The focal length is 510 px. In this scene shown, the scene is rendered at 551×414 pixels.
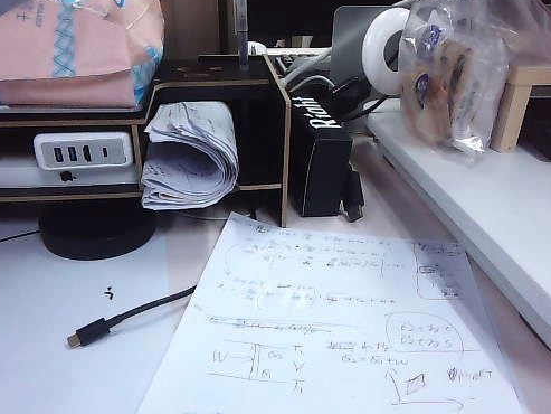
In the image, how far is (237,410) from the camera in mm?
287

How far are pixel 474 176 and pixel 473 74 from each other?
8.6 centimetres

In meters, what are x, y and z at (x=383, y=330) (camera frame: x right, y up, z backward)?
(0.075, -0.086, -0.353)

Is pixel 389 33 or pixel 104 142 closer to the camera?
pixel 104 142

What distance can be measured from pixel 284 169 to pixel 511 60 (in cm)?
21.8

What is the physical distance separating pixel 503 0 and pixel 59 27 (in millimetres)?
367

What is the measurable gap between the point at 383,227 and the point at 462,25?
0.624 feet

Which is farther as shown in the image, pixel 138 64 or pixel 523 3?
pixel 523 3

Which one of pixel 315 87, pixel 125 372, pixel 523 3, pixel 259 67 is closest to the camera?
pixel 125 372

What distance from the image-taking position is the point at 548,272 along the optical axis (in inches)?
12.85

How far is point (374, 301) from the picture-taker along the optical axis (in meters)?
0.38

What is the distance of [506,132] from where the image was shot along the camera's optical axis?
48.7 cm

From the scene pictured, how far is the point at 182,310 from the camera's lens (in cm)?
36.6

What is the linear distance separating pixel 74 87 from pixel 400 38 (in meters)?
0.33

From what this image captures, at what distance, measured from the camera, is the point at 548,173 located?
45.9 cm

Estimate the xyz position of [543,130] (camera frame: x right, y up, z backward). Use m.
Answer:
(0.258, 0.073, -0.505)

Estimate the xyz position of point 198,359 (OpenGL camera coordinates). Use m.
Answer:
(-0.049, -0.097, -0.320)

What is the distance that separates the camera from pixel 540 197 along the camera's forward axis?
0.42m

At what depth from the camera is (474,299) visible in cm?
38.9

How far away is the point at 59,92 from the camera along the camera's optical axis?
0.38m

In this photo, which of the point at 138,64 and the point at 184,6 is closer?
the point at 138,64

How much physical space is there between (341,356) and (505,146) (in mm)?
286

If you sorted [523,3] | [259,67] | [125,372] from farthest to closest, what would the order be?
1. [259,67]
2. [523,3]
3. [125,372]
